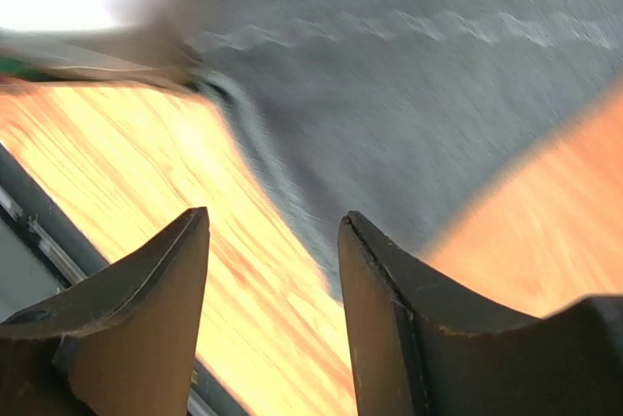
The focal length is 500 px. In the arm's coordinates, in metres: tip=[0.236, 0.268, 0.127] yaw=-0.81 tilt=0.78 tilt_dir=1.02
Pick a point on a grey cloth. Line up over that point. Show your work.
Grey cloth: at (444, 8)
Where the gripper would land: (328, 168)
Error right in the picture: about 0.053 m
Error up in the picture: about 0.075 m
Picture right, in the arm's axes = (cos(yaw), sin(yaw)) = (cos(-0.81), sin(-0.81)) = (0.689, -0.724)
Picture up, in the arm's axes = (-sin(yaw), cos(yaw)) = (0.724, 0.689)
Move = error right * picture right + error up * picture up = 0.053 * (0.689, -0.724) + 0.075 * (0.724, 0.689) = (0.091, 0.013) m
New position = tip + move = (0.236, 0.268) + (0.091, 0.013) = (0.327, 0.281) m
Length of the move = sqrt(0.091^2 + 0.013^2) = 0.092 m
Lined up already (within 0.02 m)? 0.092 >= 0.02, so no
